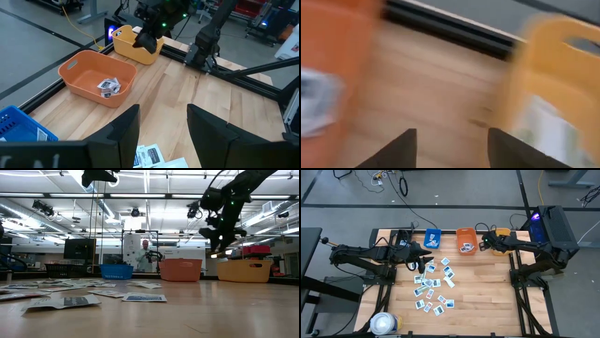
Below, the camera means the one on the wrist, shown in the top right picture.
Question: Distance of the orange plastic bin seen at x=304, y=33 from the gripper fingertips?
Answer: 8.3 inches.

